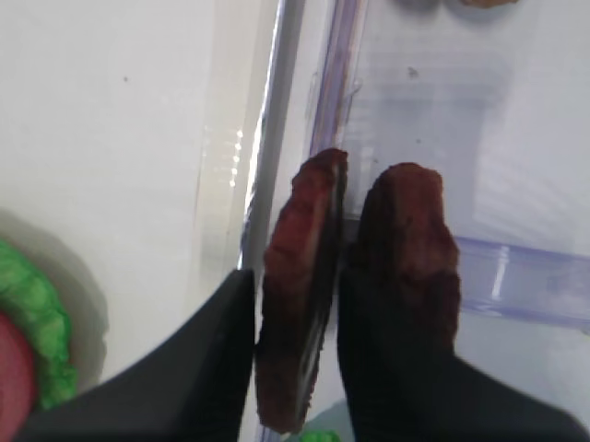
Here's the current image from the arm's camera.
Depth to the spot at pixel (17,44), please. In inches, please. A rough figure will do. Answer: Maybe 7 inches.
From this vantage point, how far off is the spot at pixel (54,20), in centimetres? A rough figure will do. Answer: About 19 centimetres.
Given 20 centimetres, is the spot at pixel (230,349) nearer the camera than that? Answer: yes
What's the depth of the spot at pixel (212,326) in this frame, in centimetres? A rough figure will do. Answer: Close to 9 centimetres.
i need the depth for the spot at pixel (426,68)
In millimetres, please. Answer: Around 196 millimetres.
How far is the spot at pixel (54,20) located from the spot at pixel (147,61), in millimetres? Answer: Around 40 millimetres.
